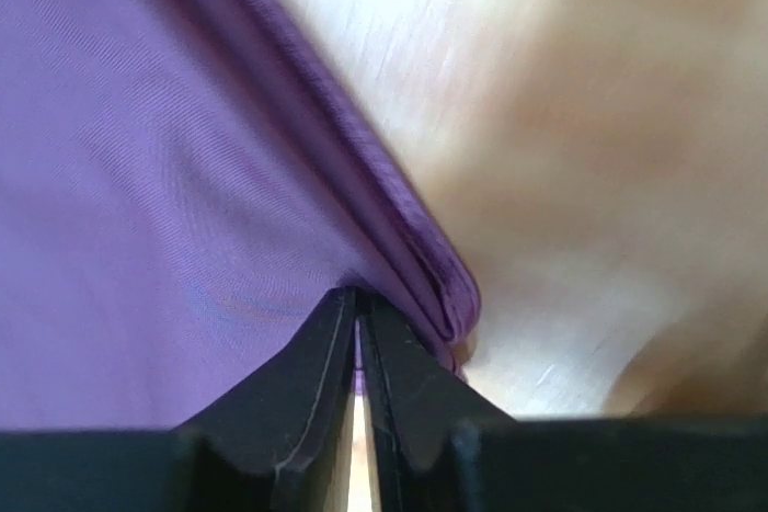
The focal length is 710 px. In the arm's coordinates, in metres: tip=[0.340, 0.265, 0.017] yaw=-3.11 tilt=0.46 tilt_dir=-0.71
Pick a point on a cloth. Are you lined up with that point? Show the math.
Cloth: pixel (46, 180)
Going straight down, the gripper lands at: (367, 296)
Offset right in the picture ≈ -0.078 m
Offset up in the picture ≈ 0.016 m
Picture right, in the arm's axes = (cos(yaw), sin(yaw)) = (cos(-3.11), sin(-3.11)) = (-1.000, -0.032)
Picture up, in the arm's axes = (-sin(yaw), cos(yaw)) = (0.032, -1.000)
Move = offset right * picture right + offset up * picture up = -0.078 * (-1.000, -0.032) + 0.016 * (0.032, -1.000) = (0.079, -0.014) m
New position = tip + move = (0.340, 0.265) + (0.079, -0.014) = (0.419, 0.251) m
Length of the move = sqrt(0.079^2 + (-0.014)^2) = 0.080 m
Lined up (within 0.02 m)? 0.080 >= 0.02, so no
